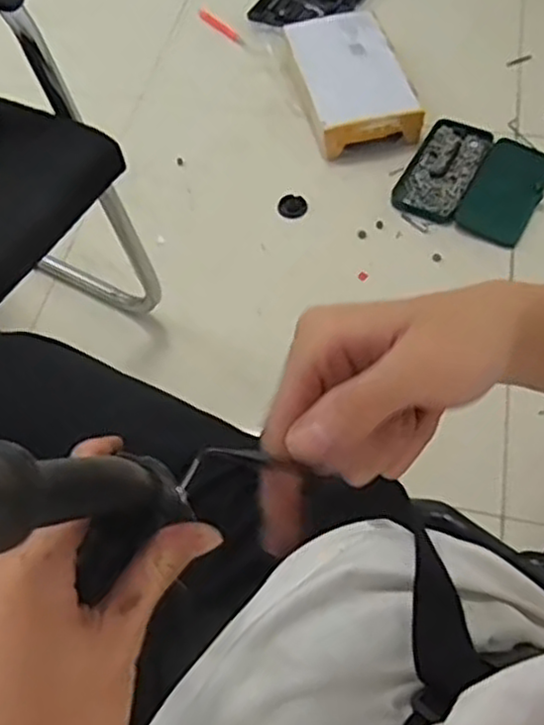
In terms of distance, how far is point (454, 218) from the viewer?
1.327m

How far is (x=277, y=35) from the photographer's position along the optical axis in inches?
62.25

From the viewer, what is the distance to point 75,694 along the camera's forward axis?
0.268 m

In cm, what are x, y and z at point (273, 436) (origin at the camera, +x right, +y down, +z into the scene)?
(0.0, 2.8, 28.7)

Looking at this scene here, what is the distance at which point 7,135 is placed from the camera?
2.753ft

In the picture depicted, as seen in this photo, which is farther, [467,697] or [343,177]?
[343,177]

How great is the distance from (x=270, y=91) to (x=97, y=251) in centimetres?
51.5

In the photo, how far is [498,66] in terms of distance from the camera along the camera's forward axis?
5.102 ft

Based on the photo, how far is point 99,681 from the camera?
276 mm

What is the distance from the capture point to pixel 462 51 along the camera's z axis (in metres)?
1.572

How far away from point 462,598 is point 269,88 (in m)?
1.317

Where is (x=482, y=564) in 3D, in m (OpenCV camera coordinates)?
(0.126, 0.121, 0.461)

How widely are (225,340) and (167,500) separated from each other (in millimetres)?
936

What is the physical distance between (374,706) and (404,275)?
3.251 feet

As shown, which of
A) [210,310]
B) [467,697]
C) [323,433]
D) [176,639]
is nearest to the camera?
[323,433]

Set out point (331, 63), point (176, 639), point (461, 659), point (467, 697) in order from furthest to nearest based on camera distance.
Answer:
point (331, 63)
point (176, 639)
point (461, 659)
point (467, 697)

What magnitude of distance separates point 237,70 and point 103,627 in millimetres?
1483

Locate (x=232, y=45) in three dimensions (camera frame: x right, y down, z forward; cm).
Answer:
(-9.0, -71.7, 161.6)

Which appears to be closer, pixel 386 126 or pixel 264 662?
pixel 264 662

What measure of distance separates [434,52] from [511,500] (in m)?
1.021

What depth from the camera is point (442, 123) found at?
1443 mm

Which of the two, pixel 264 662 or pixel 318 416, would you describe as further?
pixel 264 662

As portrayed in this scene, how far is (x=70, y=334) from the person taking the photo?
4.103ft
